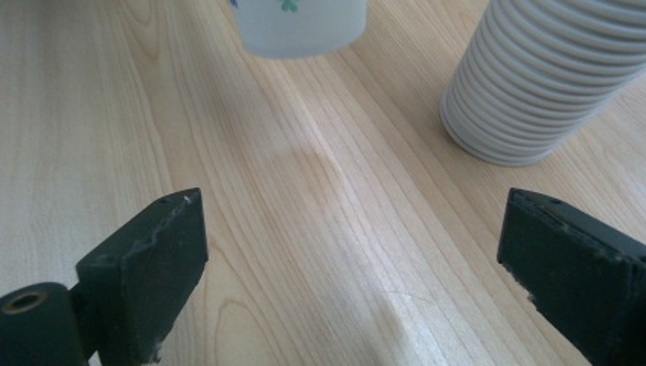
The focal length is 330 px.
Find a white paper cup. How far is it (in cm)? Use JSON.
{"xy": [288, 28], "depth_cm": 12.8}
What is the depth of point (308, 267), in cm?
15.7
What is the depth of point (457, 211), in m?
0.18
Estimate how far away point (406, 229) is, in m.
0.17
